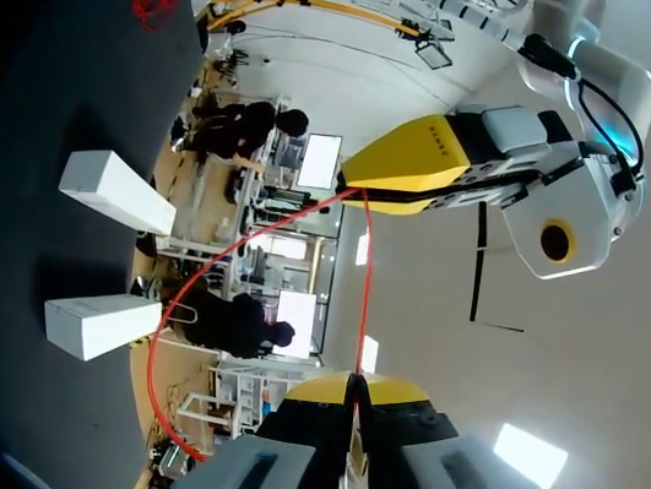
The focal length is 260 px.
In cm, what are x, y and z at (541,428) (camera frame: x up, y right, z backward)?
(-107.8, 123.6, -81.0)

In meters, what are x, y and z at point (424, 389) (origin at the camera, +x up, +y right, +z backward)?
(-1.456, 0.969, -2.166)

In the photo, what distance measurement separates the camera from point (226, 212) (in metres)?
4.110

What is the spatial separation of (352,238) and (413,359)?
384.9 cm

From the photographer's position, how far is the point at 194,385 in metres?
2.954

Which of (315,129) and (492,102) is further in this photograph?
(315,129)

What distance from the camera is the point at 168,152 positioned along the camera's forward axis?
1747mm

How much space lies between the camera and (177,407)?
2.224 meters

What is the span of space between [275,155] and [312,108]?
1.219 meters

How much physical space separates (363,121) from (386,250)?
199.3 centimetres

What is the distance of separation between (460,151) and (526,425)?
72.54 inches

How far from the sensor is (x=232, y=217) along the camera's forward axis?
4513 mm

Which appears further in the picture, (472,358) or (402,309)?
(402,309)

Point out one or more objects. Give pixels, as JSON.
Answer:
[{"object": "tape", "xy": [367, 286]}]

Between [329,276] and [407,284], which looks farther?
[329,276]

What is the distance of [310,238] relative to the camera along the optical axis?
20.933 ft

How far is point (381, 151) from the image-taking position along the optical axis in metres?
0.095

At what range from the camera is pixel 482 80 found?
1.889 metres
